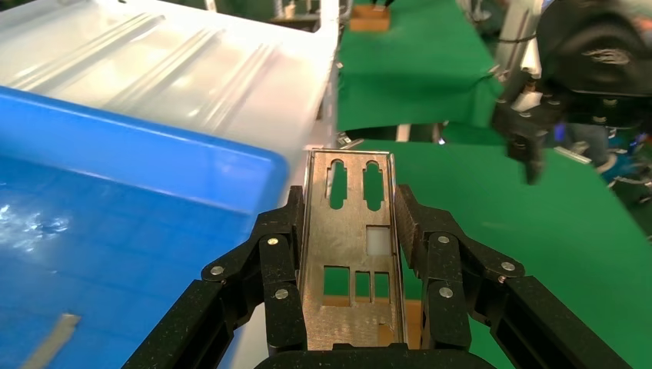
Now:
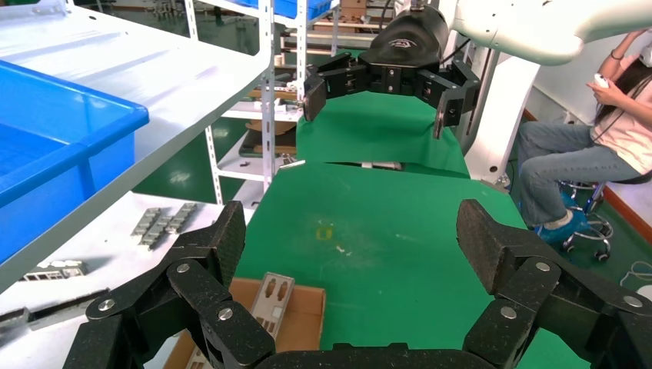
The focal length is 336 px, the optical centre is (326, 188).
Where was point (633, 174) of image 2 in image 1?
out of view
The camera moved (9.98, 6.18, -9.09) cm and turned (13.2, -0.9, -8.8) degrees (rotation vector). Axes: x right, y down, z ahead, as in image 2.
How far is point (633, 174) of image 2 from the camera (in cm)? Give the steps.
Match in image 1: out of view, so can't triangulate
Depth by eye ≈ 155.7 cm
